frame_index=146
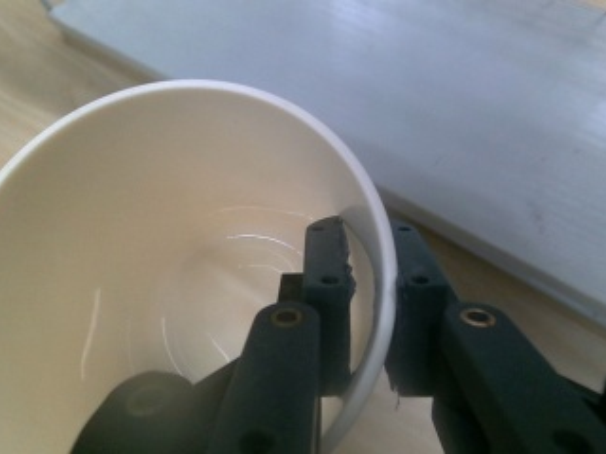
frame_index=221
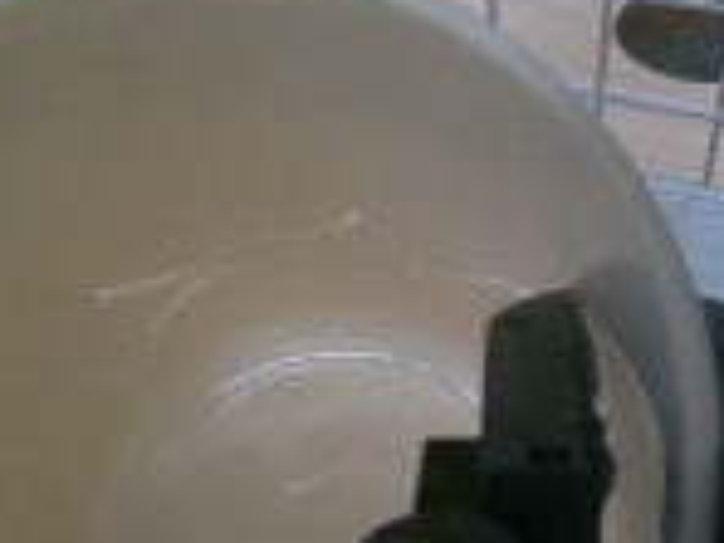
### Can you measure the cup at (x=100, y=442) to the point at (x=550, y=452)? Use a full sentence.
Measured in 3D, the distance from the cup at (x=100, y=442) to the point at (x=550, y=452) is 11.3 centimetres.

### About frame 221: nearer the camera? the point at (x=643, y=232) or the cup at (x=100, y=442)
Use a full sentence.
Checking the point at (x=643, y=232) against the cup at (x=100, y=442), the one with less depth is the point at (x=643, y=232).

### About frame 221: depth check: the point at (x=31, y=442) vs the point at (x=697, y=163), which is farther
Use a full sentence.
Comparing how far the point at (x=31, y=442) and the point at (x=697, y=163) are from the camera, the farther is the point at (x=697, y=163).

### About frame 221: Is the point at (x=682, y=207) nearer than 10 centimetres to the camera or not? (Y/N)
N

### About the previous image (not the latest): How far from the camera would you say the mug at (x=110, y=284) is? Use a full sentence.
Measured from the camera, the mug at (x=110, y=284) is 15.7 centimetres away.

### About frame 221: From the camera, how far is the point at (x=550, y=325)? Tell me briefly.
The depth at the point at (x=550, y=325) is 10.4 centimetres.

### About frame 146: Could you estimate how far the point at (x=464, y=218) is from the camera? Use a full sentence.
The range from the camera to the point at (x=464, y=218) is 16.4 centimetres.

